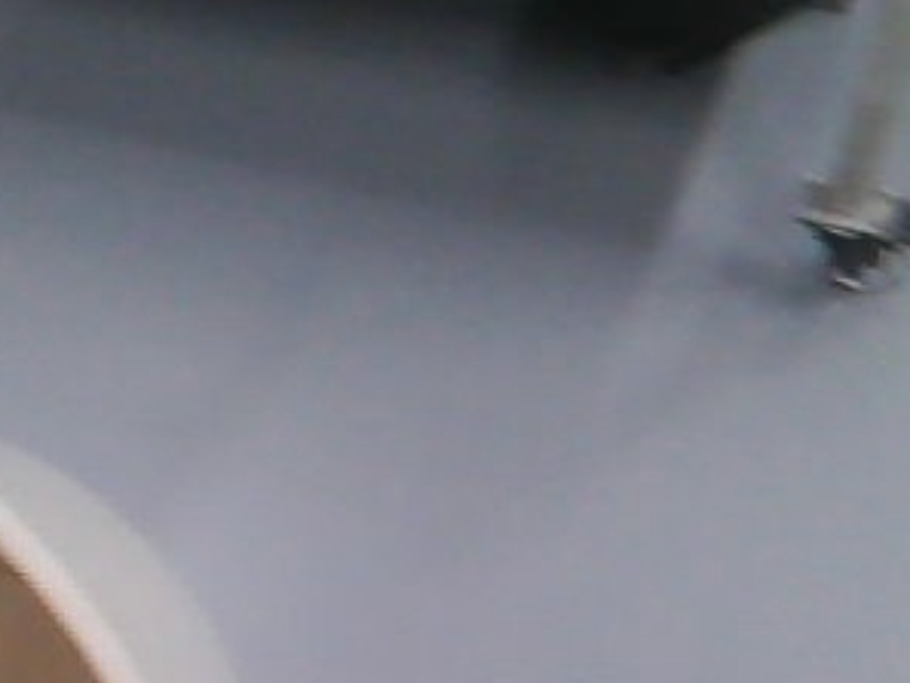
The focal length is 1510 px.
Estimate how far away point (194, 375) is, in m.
1.478
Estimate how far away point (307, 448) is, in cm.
140.9
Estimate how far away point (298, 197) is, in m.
1.632
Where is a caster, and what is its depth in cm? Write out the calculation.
Position in the image: (871, 231)
Edge pixels: (856, 290), (865, 199)
Apparent size = √((865 - 856)² + (290 - 199)²) = 91 px
Actual size ≈ 9.2 cm
Distance = focal length × actual size / apparent size = 1510 × 9.2 / 91 = 152.7 cm
